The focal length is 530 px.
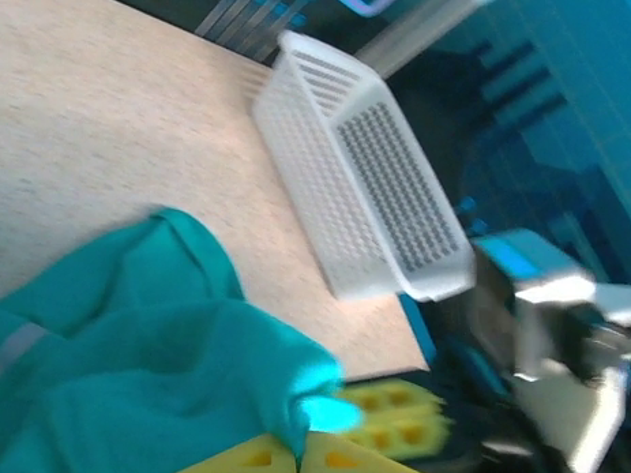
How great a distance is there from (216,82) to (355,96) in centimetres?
23.4

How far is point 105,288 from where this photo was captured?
37.9 cm

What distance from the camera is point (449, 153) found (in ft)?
2.60

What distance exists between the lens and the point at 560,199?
0.70 m

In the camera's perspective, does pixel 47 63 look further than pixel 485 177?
No

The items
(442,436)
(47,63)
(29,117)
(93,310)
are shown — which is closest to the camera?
(442,436)

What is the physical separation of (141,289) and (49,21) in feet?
0.94

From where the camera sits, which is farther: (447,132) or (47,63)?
(447,132)

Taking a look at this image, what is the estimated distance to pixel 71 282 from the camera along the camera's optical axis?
36.8cm

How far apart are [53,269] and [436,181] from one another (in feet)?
1.81

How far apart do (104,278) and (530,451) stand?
310mm

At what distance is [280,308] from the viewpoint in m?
0.54

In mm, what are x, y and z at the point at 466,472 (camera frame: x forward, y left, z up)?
(174, -50, -78)

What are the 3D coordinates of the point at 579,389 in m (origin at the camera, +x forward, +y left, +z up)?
(0.179, -0.089, -0.052)

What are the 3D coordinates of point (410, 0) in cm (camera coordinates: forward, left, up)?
(78.3, -13.6, 33.7)

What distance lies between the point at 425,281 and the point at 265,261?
23.7 cm

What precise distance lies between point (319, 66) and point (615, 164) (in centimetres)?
38.8

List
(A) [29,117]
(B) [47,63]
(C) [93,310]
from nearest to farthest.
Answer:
1. (C) [93,310]
2. (A) [29,117]
3. (B) [47,63]

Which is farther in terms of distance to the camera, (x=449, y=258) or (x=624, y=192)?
(x=449, y=258)

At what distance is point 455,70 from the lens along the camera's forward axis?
79.6 cm

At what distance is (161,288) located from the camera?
404mm

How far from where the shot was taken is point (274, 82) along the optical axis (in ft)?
2.08

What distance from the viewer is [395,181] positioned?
2.606ft
